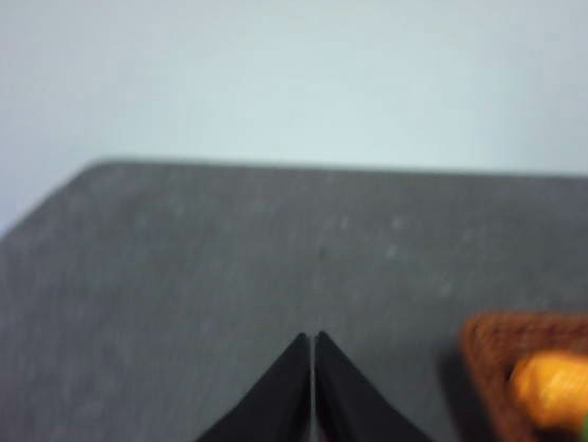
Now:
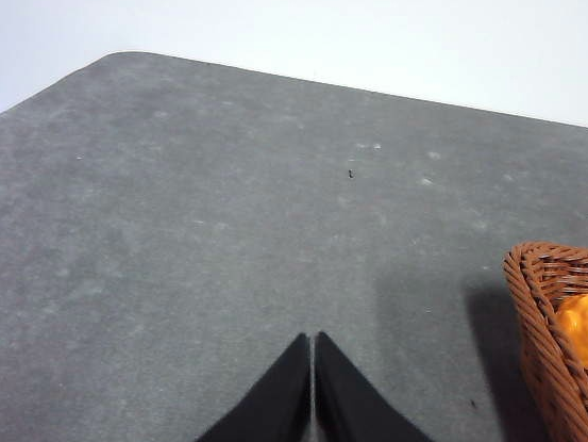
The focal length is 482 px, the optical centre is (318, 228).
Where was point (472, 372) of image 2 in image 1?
[448, 437]
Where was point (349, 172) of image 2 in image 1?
[320, 251]
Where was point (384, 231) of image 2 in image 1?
[357, 308]
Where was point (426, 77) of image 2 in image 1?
[383, 148]
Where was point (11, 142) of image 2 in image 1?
[4, 270]
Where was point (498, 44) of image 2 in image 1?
[441, 113]
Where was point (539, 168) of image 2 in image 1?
[494, 223]
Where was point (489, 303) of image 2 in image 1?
[458, 365]
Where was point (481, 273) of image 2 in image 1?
[449, 336]
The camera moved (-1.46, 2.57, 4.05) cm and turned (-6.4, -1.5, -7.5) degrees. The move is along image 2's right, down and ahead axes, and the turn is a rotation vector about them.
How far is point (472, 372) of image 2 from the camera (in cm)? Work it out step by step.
Same point in image 1: (448, 437)
Lens distortion: small
Corrected for the turn = (448, 437) rotated by (6.4, 1.5, 7.5) degrees = (432, 392)
Parallax in x = 432 - 472 = -40 px
Pixels from centre = 432 - 318 = 114 px
Depth = (focal length * move right - pixels from centre * move ahead) / parallax = (482 * (-1.46) - 114 * 4.05) / (-40) = (-703.72 - 461.7) / (-40) = -1165.42 / (-40) = 29.1 cm
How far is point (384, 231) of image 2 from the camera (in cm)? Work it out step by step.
Same point in image 1: (357, 308)
Lens distortion: small
Corrected for the turn = (357, 308) rotated by (6.4, 1.5, 7.5) degrees = (362, 259)
Parallax in y = 259 - 231 = 28 px
Pixels from centre = 259 - 228 = 31 px
Depth = (focal length * move down - pixels from centre * move ahead) / parallax = (482 * 2.57 - 31 * 4.05) / 28 = (1238.74 - 125.55) / 28 = 1113.19 / 28 = 39.8 cm
